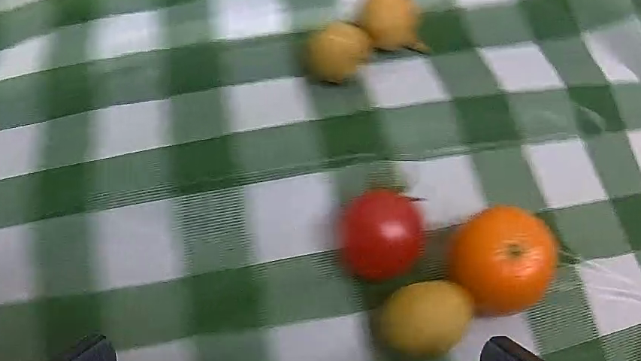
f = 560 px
In reality, the small yellow fruit at <422, 319> is 3.1 cm wide.
The tomato at <381, 223> has a width of 2.9 cm.
